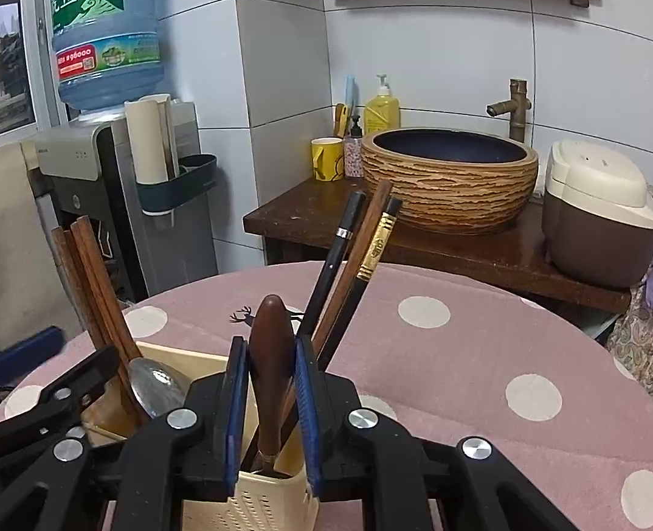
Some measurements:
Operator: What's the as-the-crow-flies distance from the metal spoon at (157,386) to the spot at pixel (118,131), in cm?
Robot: It's about 62 cm.
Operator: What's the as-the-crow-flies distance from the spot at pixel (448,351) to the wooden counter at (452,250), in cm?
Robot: It's about 25 cm.
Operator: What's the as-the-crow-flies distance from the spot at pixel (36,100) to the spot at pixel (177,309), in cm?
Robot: It's about 76 cm.
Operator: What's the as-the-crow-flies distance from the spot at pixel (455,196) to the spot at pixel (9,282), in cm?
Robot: It's about 104 cm.
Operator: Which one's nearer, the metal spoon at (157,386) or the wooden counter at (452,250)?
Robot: The metal spoon is closest.
